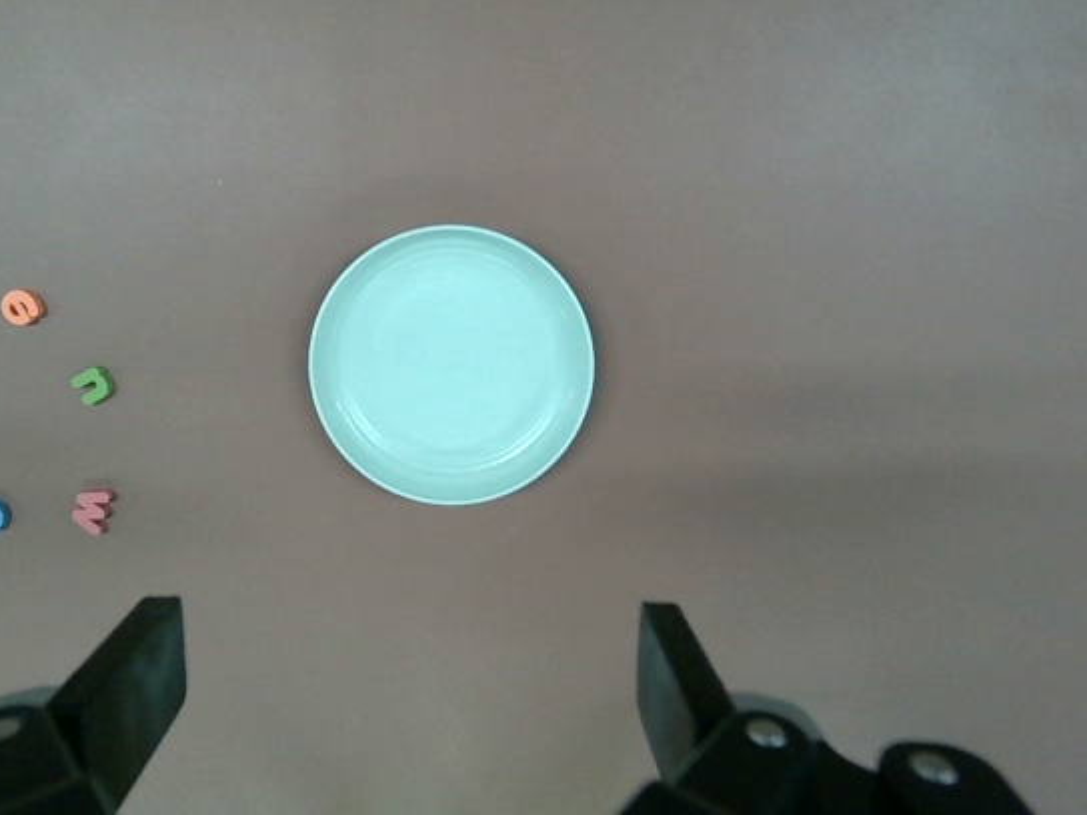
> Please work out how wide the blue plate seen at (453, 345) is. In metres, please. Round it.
About 0.20 m.
